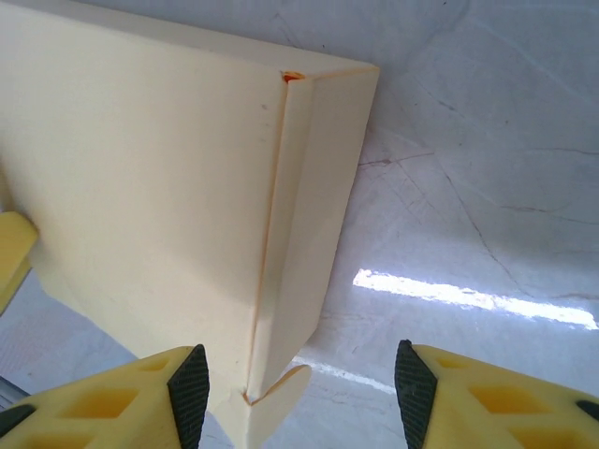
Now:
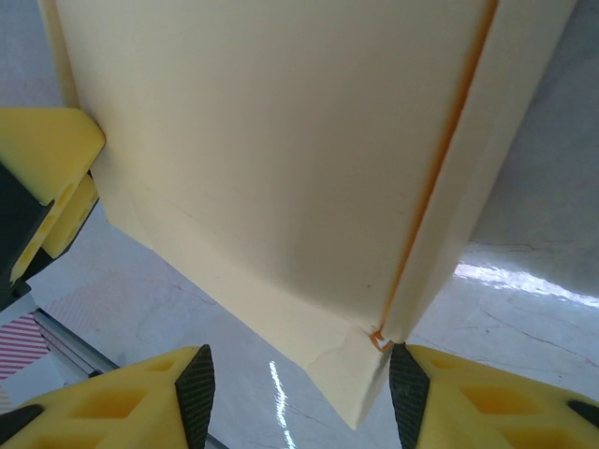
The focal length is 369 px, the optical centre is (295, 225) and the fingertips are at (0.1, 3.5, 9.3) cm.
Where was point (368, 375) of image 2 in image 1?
[246, 421]
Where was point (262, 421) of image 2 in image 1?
out of view
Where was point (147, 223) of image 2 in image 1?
[77, 295]
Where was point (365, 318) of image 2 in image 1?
[238, 382]
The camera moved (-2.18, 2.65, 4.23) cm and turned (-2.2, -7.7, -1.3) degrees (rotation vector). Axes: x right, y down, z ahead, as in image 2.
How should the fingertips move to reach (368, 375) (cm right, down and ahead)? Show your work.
In image 1: (246, 421)
Lens distortion: small
With the camera's turn undone = (246, 421) rotated by (2.2, 7.7, 1.3) degrees = (292, 401)
Parallax in x = 292 − 368 = -76 px
Pixels from centre = 292 − 295 = -3 px
Depth = (focal length × move right − pixels from centre × move ahead) / parallax = (369 × (-2.18) − (-3) × 4.23) / (-76) = (-804.42 − (-12.69)) / (-76) = -791.73 / (-76) = 10.4 cm
Right of the camera = (x − centre x) × depth / focal length = (368 − 295) × 10.4 / 369 = 2.1 cm
Down from the camera = (y − centre y) × depth / focal length = (375 − 225) × 10.4 / 369 = 4.2 cm
Offset = (right, down, depth) − fingertips = (2.1, 4.2, 10.4) − (0.1, 3.5, 9.3) = (2.0, 0.7, 1.1) cm
Is that point where the fingertips would close? maybe
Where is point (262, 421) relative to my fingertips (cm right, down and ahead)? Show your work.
In image 1: out of view, so can't triangulate
Depth ≈ 24.1 cm
Right of the camera = (x − centre x) × depth / focal length = (262 − 295) × 24.1 / 369 = -2.2 cm
Down from the camera = (y − centre y) × depth / focal length = (421 − 225) × 24.1 / 369 = 12.8 cm
Offset = (right, down, depth) − fingertips = (-2.2, 12.8, 24.1) − (0.1, 3.5, 9.3) = (-2.3, 9.3, 14.8) cm
Is that point where the fingertips would close? no
